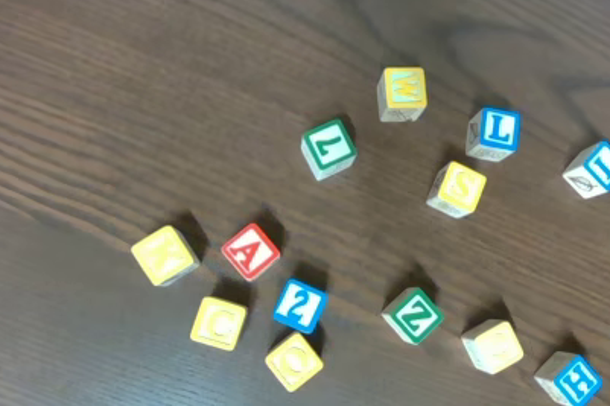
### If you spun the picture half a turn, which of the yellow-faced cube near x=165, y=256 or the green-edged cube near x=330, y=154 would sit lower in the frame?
the green-edged cube

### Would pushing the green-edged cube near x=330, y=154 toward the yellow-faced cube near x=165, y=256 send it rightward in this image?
no

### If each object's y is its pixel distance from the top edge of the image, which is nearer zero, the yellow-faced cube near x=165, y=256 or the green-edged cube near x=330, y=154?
the green-edged cube

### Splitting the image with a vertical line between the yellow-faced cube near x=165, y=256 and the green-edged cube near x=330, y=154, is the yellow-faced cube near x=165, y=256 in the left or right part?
left

